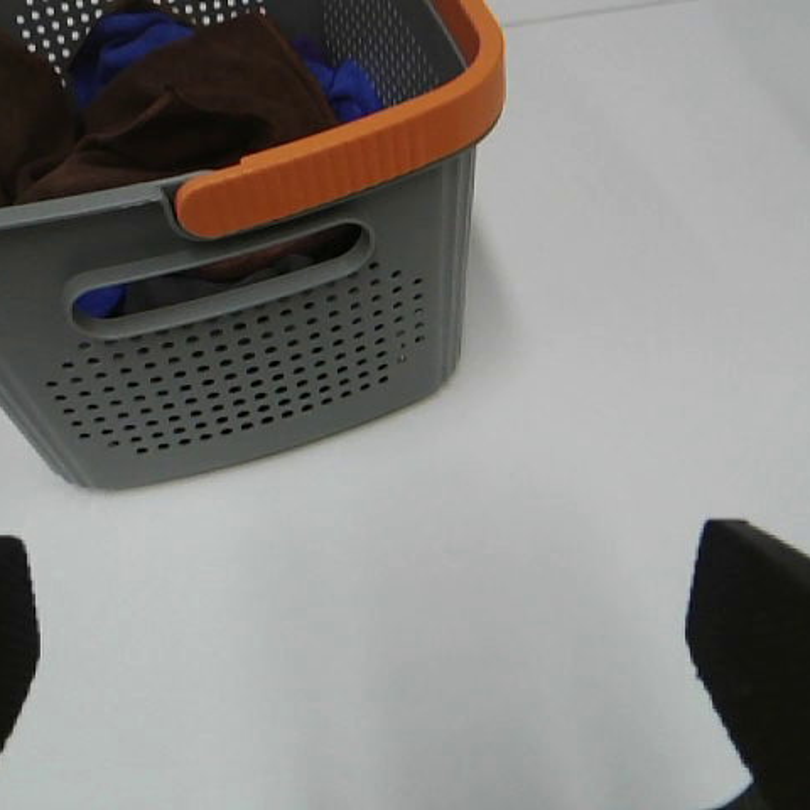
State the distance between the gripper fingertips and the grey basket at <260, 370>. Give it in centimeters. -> 25.9
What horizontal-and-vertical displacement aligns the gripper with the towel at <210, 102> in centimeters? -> 7.7 left; 4.6 up
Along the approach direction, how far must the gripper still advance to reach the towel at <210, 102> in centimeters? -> 38.8
